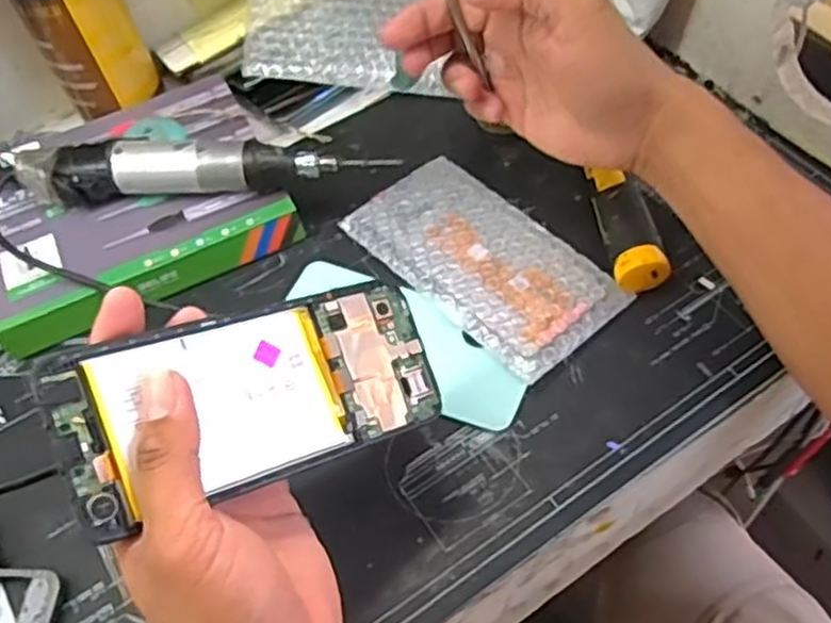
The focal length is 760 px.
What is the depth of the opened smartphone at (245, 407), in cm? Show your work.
Edges: (56, 459), (416, 325)
Physical size across the line of sight ~ 16.1 cm
Size in the image = sqrt((416 - 56)**2 + (459 - 325)**2) = 384 px
Distance from the camera = focal length * physical size / size in the image = 760 * 16.1 / 384 = 31.9 cm
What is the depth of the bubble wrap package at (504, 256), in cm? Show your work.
Edges: (393, 185), (585, 343)
Physical size across the line of sight ~ 15.8 cm
Size in the image = sqrt((585 - 393)**2 + (343 - 185)**2) = 249 px
Distance from the camera = focal length * physical size / size in the image = 760 * 15.8 / 249 = 48.2 cm
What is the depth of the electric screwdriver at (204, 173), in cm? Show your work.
Edges: (24, 188), (391, 158)
Physical size across the line of sight ~ 23.4 cm
Size in the image = sqrt((391 - 24)**2 + (188 - 158)**2) = 368 px
Distance from the camera = focal length * physical size / size in the image = 760 * 23.4 / 368 = 48.3 cm
